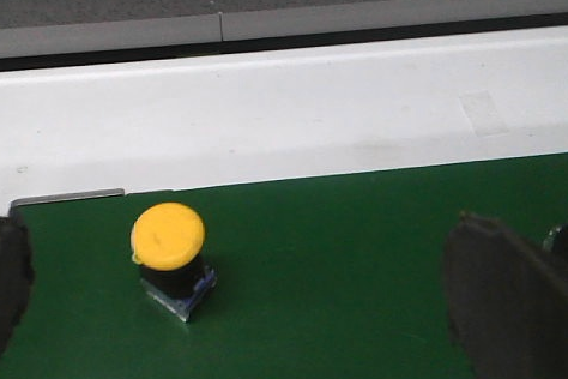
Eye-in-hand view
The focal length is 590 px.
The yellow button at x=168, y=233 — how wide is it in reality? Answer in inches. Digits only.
1.4
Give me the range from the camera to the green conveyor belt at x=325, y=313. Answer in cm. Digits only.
34.8
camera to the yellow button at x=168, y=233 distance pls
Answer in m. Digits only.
0.297
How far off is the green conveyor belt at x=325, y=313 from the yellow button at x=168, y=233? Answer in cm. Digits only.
11.6
